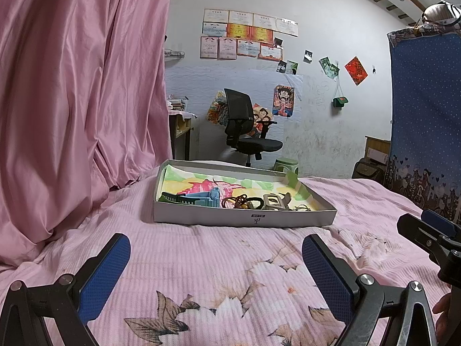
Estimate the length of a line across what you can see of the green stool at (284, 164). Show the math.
Physical size ≈ 26.2 cm
Endpoints: (274, 163), (298, 167)
Size in pixels = sqrt((298 - 274)^2 + (167 - 163)^2) = 24 px
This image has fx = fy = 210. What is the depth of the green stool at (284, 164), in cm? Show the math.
Depth = focal length * physical size / size in pixels = 210 * 26.2 / 24 = 229.2 cm
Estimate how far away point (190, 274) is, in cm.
18.6
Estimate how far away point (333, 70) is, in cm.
205.3
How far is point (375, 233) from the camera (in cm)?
32.1
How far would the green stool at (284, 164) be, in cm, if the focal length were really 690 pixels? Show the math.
Depth = focal length * physical size / size in pixels = 690 * 26.2 / 24 = 753.2 cm
